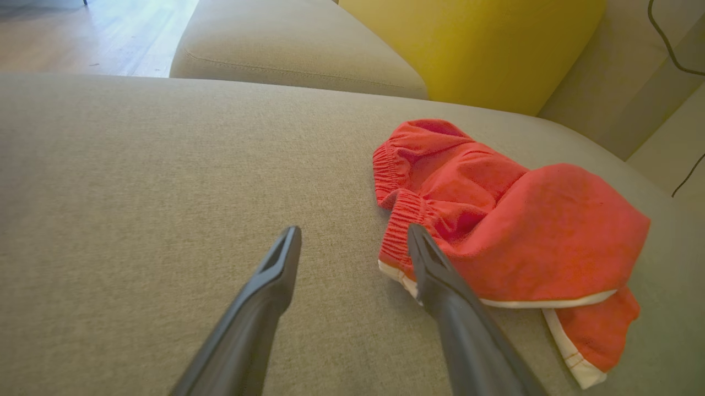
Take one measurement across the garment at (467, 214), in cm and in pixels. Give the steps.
Actual span: about 21.1 cm
Edge pixels: (373, 163), (638, 308)
Apparent span = sqrt((638 - 373)^2 + (308 - 163)^2) = 302 px
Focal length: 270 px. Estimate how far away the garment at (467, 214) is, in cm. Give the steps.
Distance from the camera = focal length * actual span / apparent span = 270 * 21.1 / 302 = 18.9 cm
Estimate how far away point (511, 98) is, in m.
0.671
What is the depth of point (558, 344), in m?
0.168
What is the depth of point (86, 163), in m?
0.175
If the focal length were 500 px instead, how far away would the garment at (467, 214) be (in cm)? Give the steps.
Distance from the camera = focal length * actual span / apparent span = 500 * 21.1 / 302 = 34.9 cm
